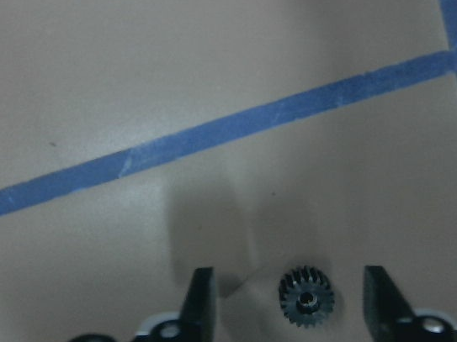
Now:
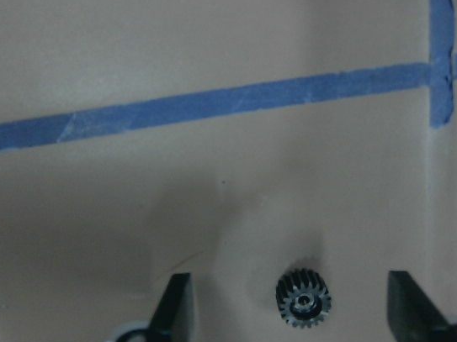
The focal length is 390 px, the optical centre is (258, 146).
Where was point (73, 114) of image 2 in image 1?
[130, 150]
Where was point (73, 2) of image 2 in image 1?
[121, 51]
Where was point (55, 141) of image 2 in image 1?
[117, 176]
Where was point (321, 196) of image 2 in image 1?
[370, 194]
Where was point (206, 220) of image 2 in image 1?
[262, 233]
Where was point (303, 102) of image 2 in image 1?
[336, 106]
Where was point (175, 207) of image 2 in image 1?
[231, 224]
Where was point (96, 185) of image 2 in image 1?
[157, 213]
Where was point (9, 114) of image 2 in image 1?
[76, 158]
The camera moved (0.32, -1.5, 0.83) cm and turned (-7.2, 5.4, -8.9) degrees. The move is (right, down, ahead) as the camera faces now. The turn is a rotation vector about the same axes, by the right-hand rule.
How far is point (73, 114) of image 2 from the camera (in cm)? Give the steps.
Match in image 1: (130, 150)
Lens distortion: small
Without the rotation = (130, 150) rotated by (7.2, -5.4, 8.9) degrees = (91, 76)
Disparity in y = 76 - 114 = -38 px
Pixels from centre = 76 - 146 = -70 px
Depth = (focal length * move down - pixels from centre * move ahead) / disparity = (390 * (-1.5) - (-70) * 0.83) / (-38) = (-585 - (-58.1)) / (-38) = -526.9 / (-38) = 13.9 cm
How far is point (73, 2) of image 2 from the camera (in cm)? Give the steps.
Match in image 1: (121, 51)
Lens distortion: small
Without the rotation = (121, 51) rotated by (7.2, -5.4, 8.9) degrees = (93, -33)
Disparity in y = -33 - 2 = -35 px
Pixels from centre = -33 - 146 = -179 px
Depth = (focal length * move down - pixels from centre * move ahead) / disparity = (390 * (-1.5) - (-179) * 0.83) / (-35) = (-585 - (-148.57)) / (-35) = -436.43 / (-35) = 12.5 cm
